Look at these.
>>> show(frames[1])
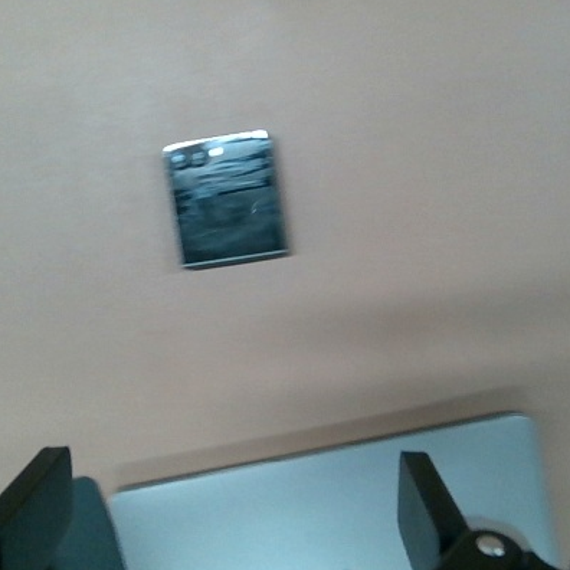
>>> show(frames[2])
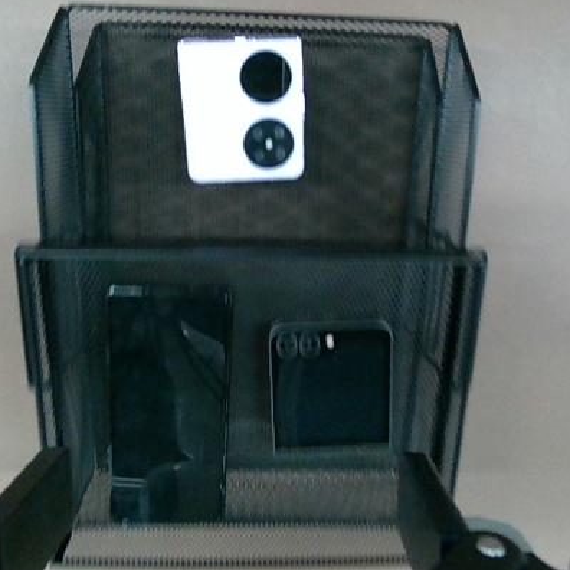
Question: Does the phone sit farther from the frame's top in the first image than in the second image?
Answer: No.

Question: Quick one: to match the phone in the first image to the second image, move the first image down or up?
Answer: Down.

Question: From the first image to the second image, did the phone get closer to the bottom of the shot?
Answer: Yes.

